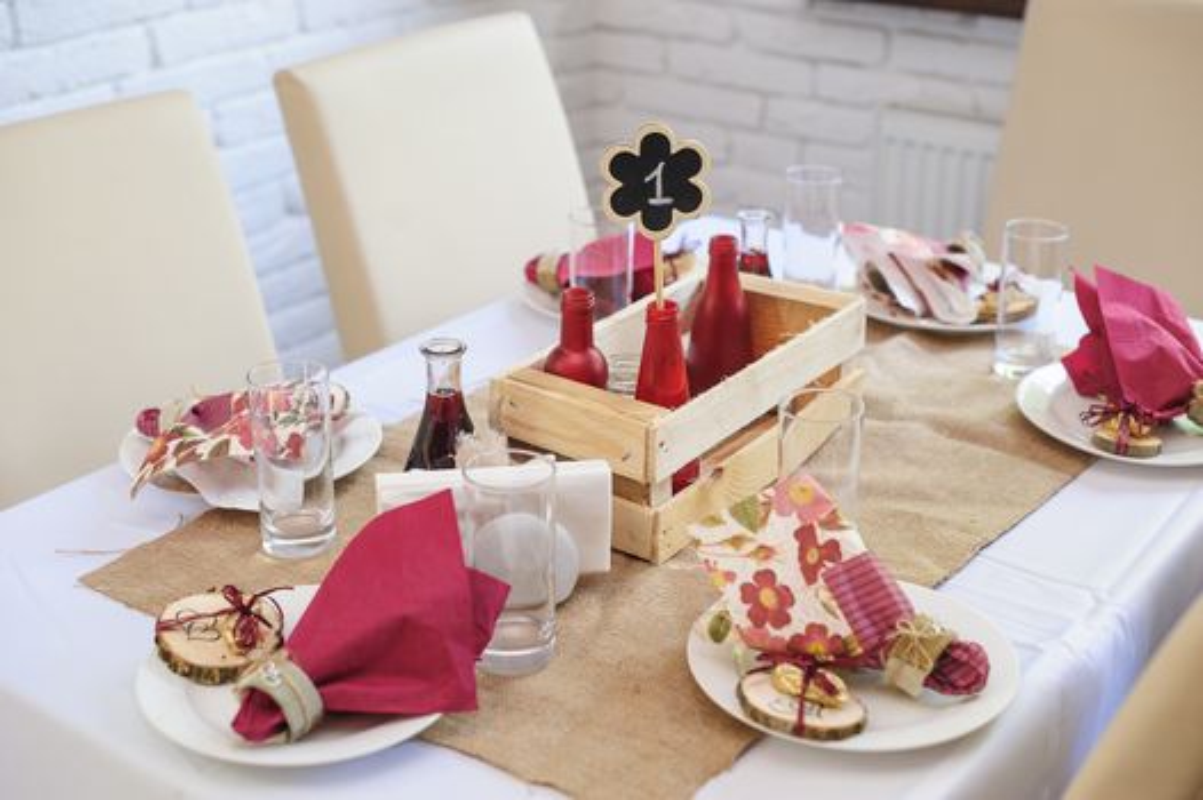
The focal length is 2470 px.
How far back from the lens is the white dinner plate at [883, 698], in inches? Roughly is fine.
approximately 64in
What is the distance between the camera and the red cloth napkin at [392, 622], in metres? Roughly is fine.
approximately 1.60m
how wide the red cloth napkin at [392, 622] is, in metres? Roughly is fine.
approximately 0.13m
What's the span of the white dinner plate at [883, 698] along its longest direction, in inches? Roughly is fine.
approximately 8in
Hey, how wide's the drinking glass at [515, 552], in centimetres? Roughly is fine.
approximately 6cm
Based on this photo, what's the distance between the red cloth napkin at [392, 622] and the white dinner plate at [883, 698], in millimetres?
approximately 325mm
